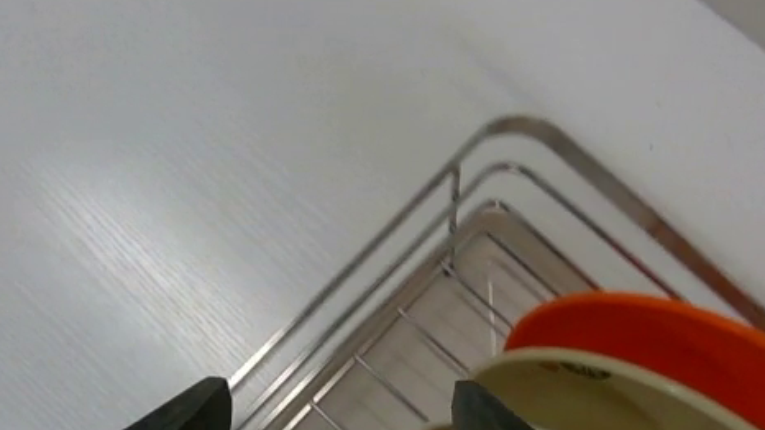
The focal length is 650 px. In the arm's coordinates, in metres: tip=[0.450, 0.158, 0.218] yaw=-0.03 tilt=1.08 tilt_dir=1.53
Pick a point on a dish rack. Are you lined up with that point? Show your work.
Dish rack: at (522, 222)
Spot straight below the gripper: (342, 422)
Error right in the picture ≈ 0.096 m
Error up in the picture ≈ 0.108 m
Picture right, in the arm's axes = (cos(yaw), sin(yaw)) = (cos(-0.03), sin(-0.03)) = (1.000, -0.030)
Picture up, in the arm's axes = (-sin(yaw), cos(yaw)) = (0.030, 1.000)
Move = error right × picture right + error up × picture up = 0.096 × (1.000, -0.030) + 0.108 × (0.030, 1.000) = (0.099, 0.105) m
Goal = tip + move = (0.450, 0.158) + (0.099, 0.105) = (0.549, 0.263) m
Distance to move = √(0.099² + 0.105²) = 0.144 m
Lined up (within 0.02 m)? 0.144 ≥ 0.02, so no
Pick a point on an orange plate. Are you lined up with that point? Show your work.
Orange plate: at (755, 375)
Spot straight below the gripper: (342, 422)
Error right in the picture ≈ 0.119 m
Error up in the picture ≈ 0.010 m
Picture right, in the arm's axes = (cos(yaw), sin(yaw)) = (cos(-0.03), sin(-0.03)) = (1.000, -0.030)
Picture up, in the arm's axes = (-sin(yaw), cos(yaw)) = (0.030, 1.000)
Move = error right × picture right + error up × picture up = 0.119 × (1.000, -0.030) + 0.010 × (0.030, 1.000) = (0.119, 0.006) m
Goal = tip + move = (0.450, 0.158) + (0.119, 0.006) = (0.569, 0.164) m
Distance to move = √(0.119² + 0.006²) = 0.119 m
Lined up (within 0.02 m)? 0.119 ≥ 0.02, so no
